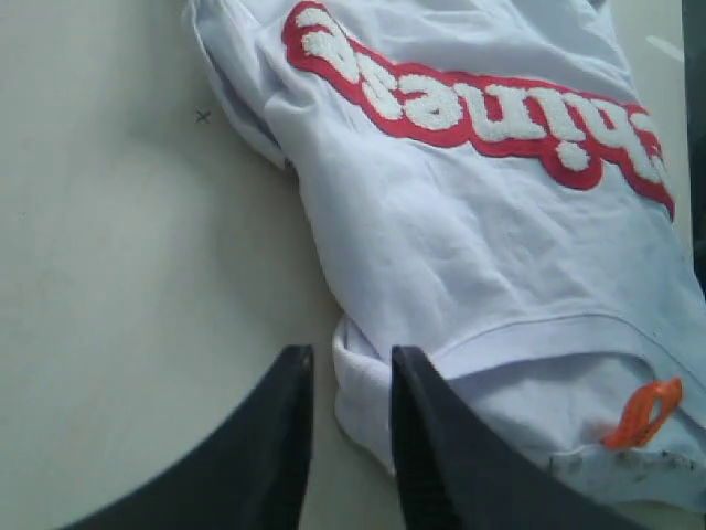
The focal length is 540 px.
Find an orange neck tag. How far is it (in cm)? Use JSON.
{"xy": [635, 430], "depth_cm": 22.0}
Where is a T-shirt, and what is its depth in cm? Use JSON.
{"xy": [471, 146], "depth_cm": 29.9}
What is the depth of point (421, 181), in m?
0.265
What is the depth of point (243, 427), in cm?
8.2
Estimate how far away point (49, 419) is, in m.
0.190
